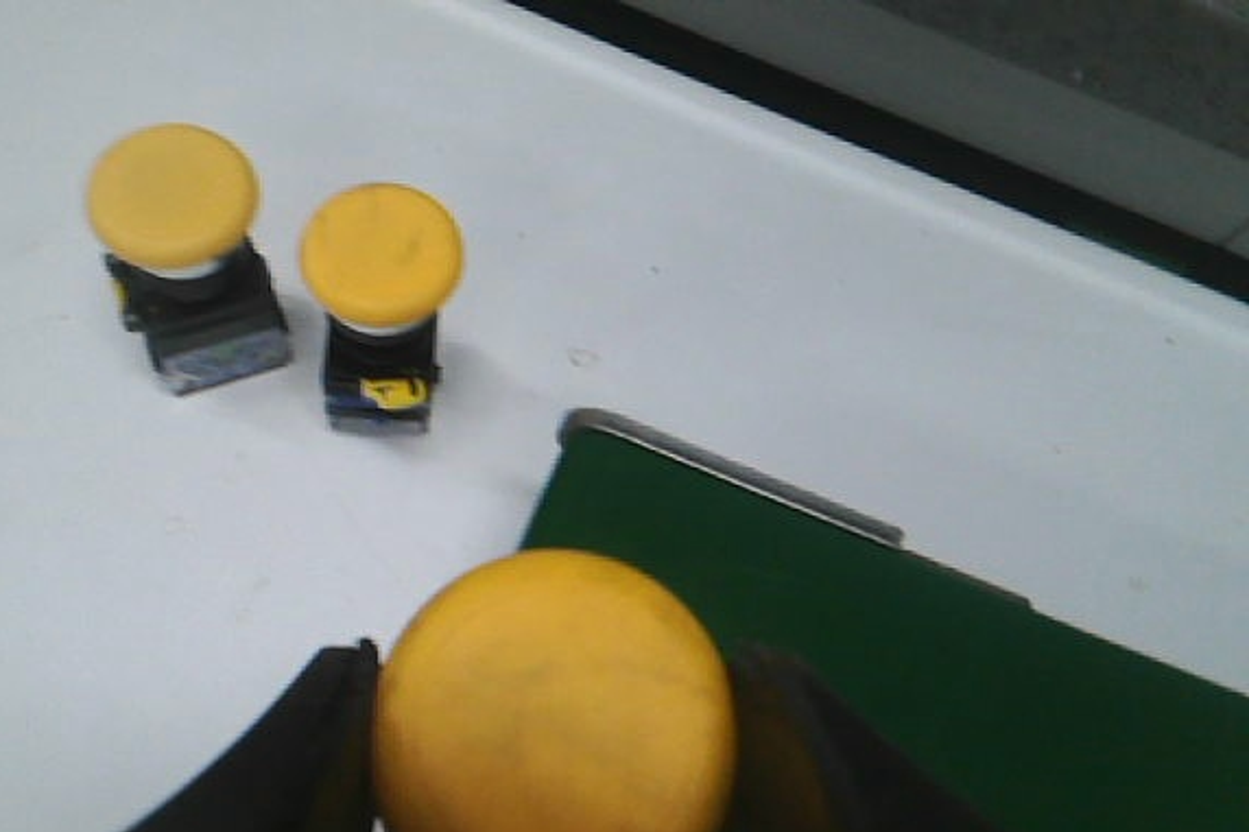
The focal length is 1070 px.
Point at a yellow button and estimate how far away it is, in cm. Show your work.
Pixel: (173, 191)
Edge pixels: (88, 197), (256, 197)
Apparent size = 256 - 88 = 168 px
True size ≈ 3.7 cm
Depth = focal length · true size / apparent size = 1070 · 3.7 / 168 = 23.6 cm
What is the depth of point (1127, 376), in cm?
34.8
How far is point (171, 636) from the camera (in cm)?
28.3
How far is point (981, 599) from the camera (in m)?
0.241
